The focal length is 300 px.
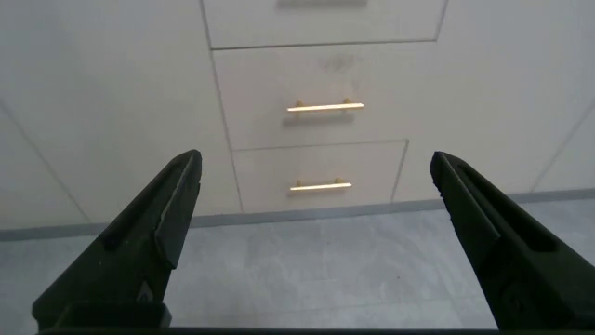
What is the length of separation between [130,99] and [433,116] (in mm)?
557

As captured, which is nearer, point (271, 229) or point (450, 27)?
point (450, 27)

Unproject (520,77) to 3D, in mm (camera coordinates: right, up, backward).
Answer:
(410, 163, -549)

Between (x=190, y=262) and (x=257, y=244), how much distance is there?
173 mm

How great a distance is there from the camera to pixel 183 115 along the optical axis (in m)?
0.546

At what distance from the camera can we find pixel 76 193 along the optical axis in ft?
2.140

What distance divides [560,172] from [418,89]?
1.689ft

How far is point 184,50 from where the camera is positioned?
46.7 cm

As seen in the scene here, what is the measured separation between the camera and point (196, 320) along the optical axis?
68.5 cm

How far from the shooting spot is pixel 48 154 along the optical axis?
0.578 metres

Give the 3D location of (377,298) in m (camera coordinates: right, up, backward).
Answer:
(0.186, -0.298, -0.686)

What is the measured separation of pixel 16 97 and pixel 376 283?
78.1cm

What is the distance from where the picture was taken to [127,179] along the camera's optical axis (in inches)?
25.11

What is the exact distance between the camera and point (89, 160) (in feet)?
1.957

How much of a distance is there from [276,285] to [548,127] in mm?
692

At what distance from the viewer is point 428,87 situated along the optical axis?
547 mm

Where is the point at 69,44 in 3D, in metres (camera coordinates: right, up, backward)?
(-0.335, 0.181, -0.445)

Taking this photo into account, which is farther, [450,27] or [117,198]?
[117,198]

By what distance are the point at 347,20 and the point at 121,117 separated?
0.417m

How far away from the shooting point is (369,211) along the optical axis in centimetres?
83.1

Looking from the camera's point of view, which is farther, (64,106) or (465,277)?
(465,277)
